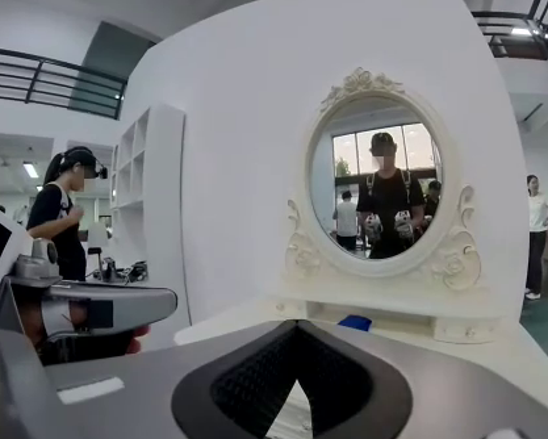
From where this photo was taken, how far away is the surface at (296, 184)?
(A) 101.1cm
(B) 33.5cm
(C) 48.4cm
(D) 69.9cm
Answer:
(D) 69.9cm
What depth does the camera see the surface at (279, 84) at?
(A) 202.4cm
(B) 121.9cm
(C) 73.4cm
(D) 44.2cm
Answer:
(C) 73.4cm
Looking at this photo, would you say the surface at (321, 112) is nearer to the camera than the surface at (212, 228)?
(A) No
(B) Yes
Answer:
(B) Yes
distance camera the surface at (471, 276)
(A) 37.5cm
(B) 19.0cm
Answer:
(A) 37.5cm
